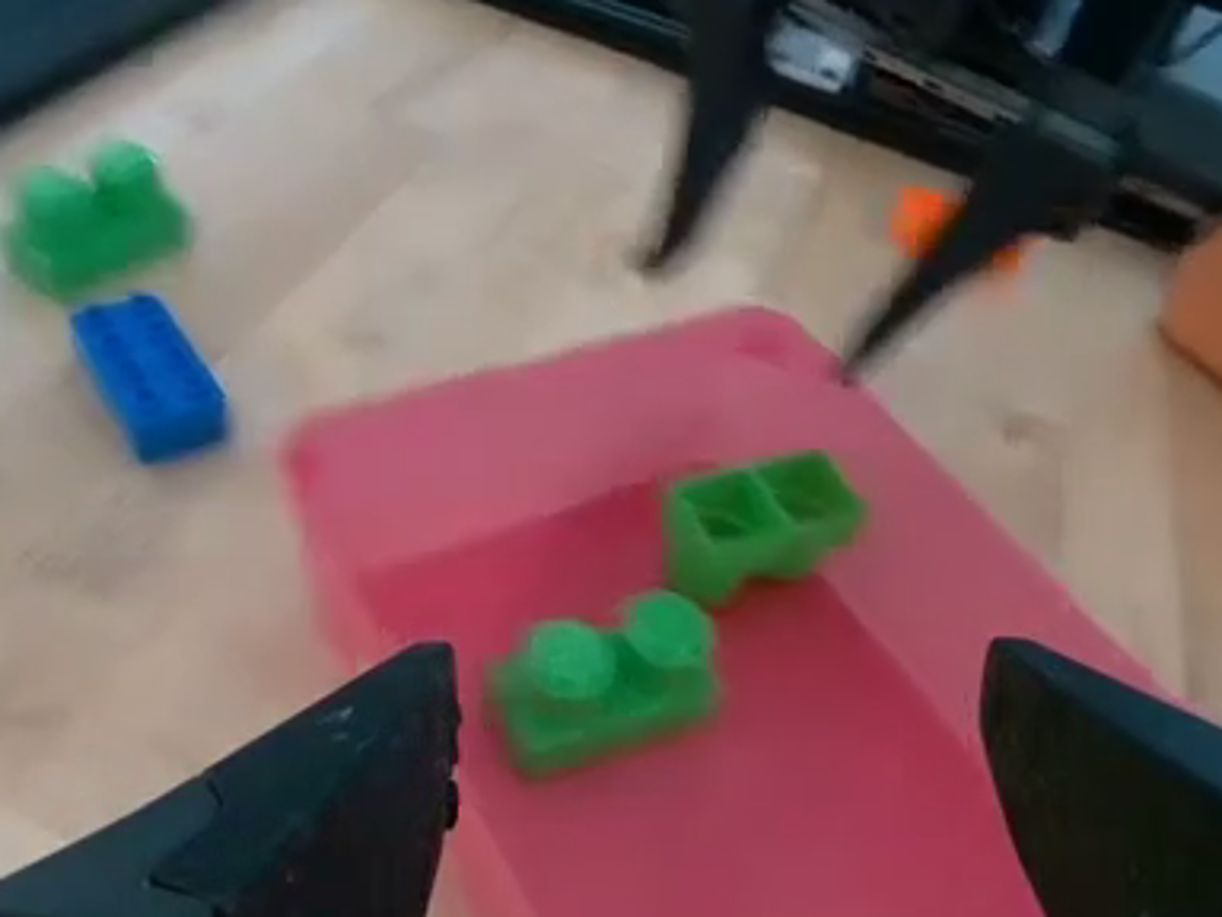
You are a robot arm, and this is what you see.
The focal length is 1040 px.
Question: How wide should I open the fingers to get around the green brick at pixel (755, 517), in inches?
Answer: 1.5 inches.

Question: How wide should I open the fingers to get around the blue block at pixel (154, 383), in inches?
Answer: 1.3 inches.

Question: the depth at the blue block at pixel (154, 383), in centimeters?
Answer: 34.5 centimeters.

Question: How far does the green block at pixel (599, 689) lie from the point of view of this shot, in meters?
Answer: 0.283 meters.

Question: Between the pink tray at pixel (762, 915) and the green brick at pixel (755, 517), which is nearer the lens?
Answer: The pink tray.

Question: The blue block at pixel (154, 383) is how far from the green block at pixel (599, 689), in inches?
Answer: 7.4 inches.

